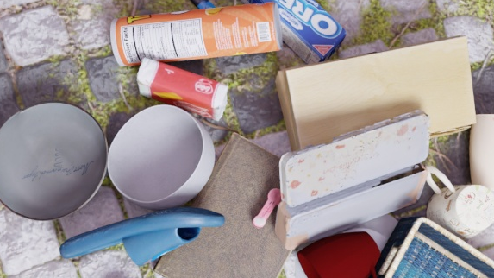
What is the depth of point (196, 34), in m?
1.00
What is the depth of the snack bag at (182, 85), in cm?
102.9
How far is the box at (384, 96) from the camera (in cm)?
105.8
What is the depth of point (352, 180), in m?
0.98
